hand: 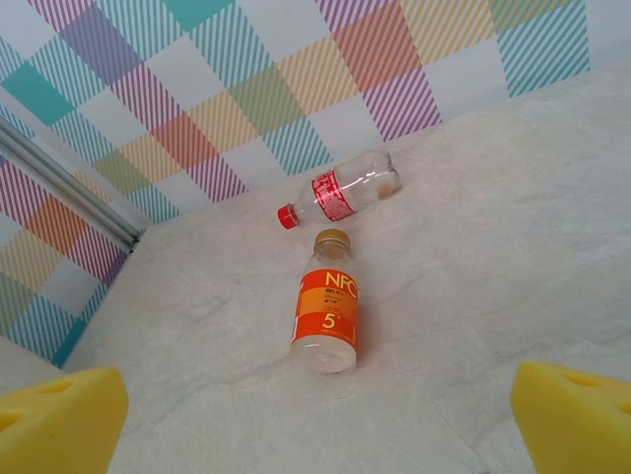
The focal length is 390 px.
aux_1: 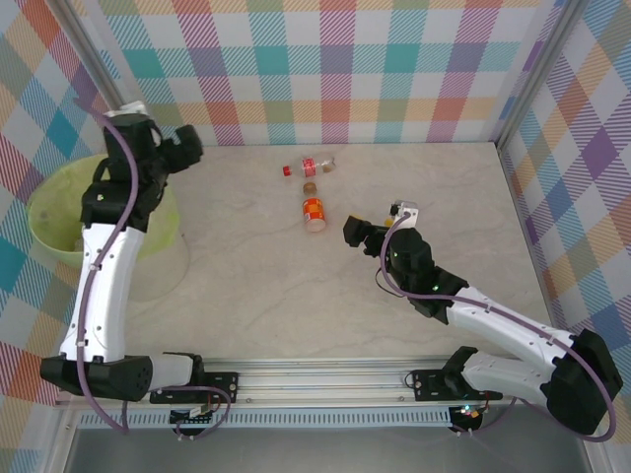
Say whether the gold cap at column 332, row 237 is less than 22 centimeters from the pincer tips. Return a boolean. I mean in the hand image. false
